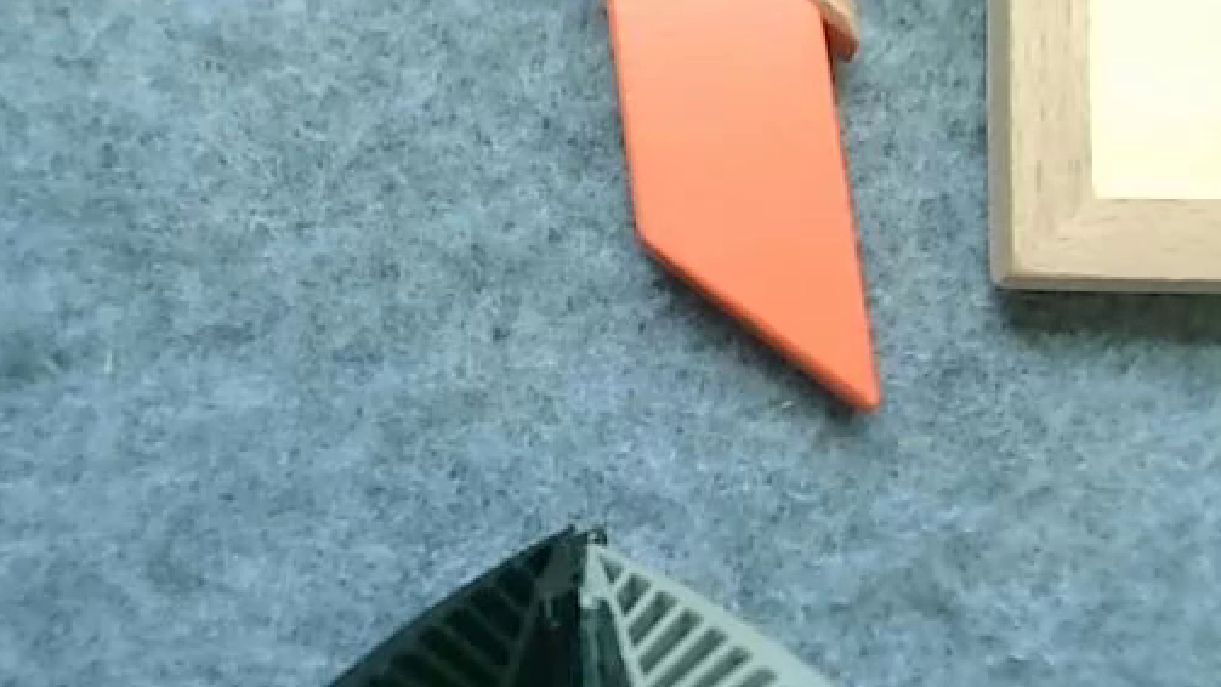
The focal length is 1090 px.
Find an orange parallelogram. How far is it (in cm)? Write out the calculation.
Position in the image: (734, 151)
Endpoints: (627, 145), (833, 114)
Size in pixels = √((833 − 627)² + (145 − 114)²) = 208 px
Physical size ≈ 2.4 cm
Depth = focal length × physical size / size in pixels = 1090 × 2.4 / 208 = 12.6 cm
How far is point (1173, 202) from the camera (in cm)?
13.0
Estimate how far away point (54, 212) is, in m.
0.14
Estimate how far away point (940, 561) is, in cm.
13.4
